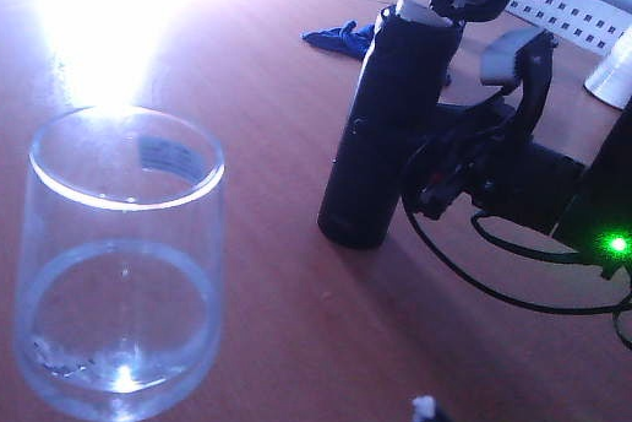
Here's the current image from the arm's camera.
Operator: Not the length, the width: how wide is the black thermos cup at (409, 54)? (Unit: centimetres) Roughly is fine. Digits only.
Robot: 6
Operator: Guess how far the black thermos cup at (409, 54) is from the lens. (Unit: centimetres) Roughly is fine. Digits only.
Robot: 39
